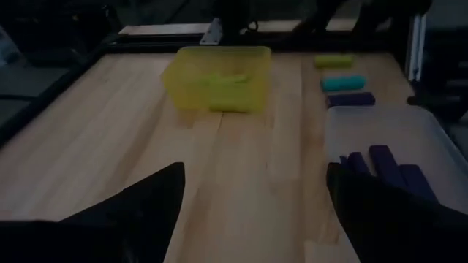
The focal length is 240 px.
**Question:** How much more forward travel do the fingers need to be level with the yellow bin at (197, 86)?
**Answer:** 315 mm

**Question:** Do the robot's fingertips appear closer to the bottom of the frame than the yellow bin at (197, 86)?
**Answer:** yes

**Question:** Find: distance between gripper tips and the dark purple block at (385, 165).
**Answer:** 265 mm

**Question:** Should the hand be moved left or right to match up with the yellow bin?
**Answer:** left

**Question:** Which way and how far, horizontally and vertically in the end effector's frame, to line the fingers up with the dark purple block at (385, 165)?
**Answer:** right 182 mm, down 85 mm

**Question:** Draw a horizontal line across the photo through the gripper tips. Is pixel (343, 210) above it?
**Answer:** no

